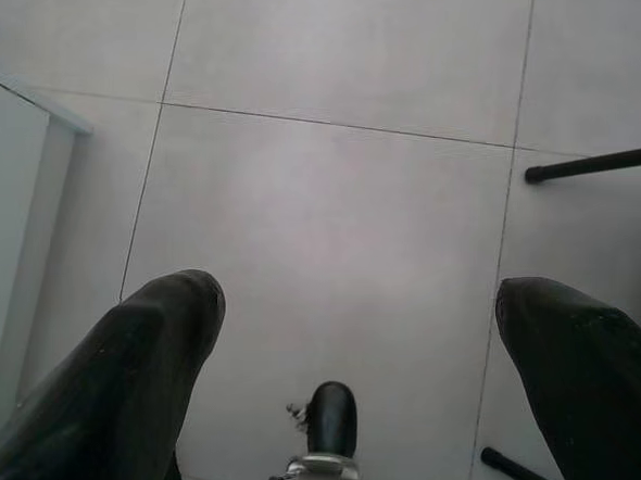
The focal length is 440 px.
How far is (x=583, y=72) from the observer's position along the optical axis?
25.12 inches

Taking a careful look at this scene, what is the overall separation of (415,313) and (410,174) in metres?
0.207

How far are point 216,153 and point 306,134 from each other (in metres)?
0.146

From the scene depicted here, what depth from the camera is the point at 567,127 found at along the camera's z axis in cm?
64.3

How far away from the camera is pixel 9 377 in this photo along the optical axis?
25.41 inches

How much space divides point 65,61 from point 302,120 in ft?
1.346

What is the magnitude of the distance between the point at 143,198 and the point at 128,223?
0.046 meters

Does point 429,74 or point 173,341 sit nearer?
point 173,341

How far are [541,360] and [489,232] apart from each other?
1.987 feet

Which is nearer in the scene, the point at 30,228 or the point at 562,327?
the point at 562,327

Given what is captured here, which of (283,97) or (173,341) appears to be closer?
(173,341)

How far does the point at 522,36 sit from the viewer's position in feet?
2.132

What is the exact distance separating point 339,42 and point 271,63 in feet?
0.360

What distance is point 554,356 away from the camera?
0.078 meters

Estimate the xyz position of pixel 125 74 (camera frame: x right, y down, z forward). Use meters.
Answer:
(-0.313, -0.267, 0.713)

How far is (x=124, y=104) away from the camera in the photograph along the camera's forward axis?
2.330ft

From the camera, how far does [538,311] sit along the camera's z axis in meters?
0.084

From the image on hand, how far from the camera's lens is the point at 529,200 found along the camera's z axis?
643mm

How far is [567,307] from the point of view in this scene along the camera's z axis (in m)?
0.076

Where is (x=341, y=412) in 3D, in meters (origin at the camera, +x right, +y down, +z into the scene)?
(0.029, 0.238, 0.605)

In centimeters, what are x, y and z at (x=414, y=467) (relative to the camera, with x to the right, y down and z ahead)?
(13.7, 33.1, 63.3)
